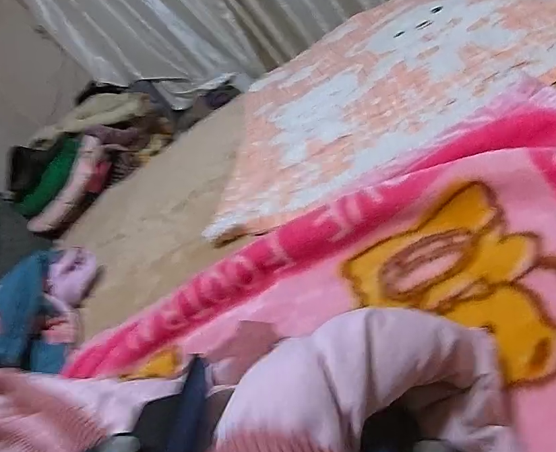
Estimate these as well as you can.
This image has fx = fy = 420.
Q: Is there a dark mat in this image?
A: nope
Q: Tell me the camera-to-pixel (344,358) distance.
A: 9.3cm
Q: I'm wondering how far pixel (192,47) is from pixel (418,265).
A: 238.1cm
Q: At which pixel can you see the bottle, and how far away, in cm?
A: bottle not visible
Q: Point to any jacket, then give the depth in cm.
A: (347,364), 9.1cm
